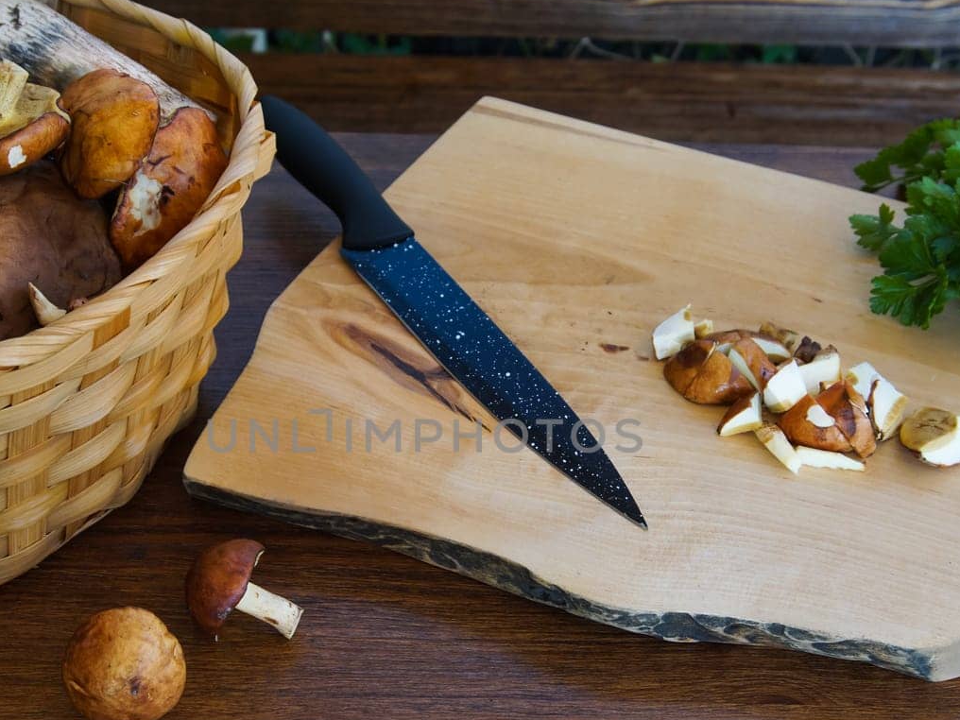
What's the camera's distance to the chopped mushroom pile seen at [801, 396], in mm? Roughly is fine. 827 millimeters.
What's the camera's distance to the wooden cutting board, in mm? Roughly is fine. 808 millimeters.
What's the camera's distance to the mushroom stem seen at [55, 47], in mm? Roughly is fine. 819 millimeters.
What's the camera's distance to the brown mushroom cap seen at [13, 249], in mm? Roughly is fine. 740 millimeters.
What's the camera's distance to the kitchen knife, in mm? Roughly is fine. 877 millimeters.
Determine whether the kitchen knife is narrower than 50 millimeters. Yep.
